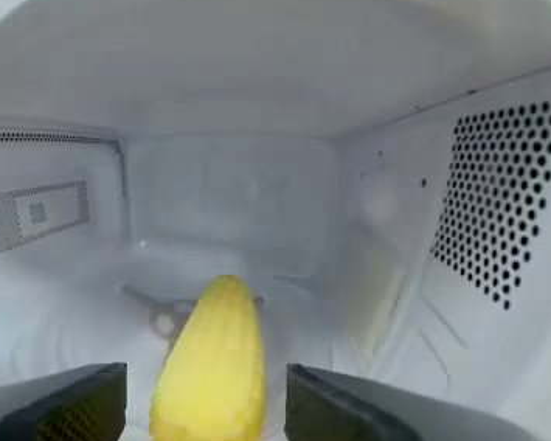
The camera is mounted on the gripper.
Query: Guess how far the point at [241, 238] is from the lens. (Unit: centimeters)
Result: 31.6 centimeters
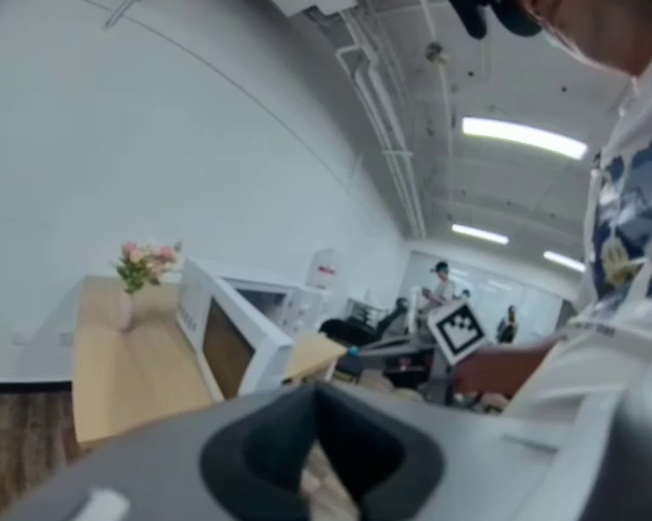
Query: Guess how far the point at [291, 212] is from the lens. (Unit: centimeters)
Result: 184.7 centimeters
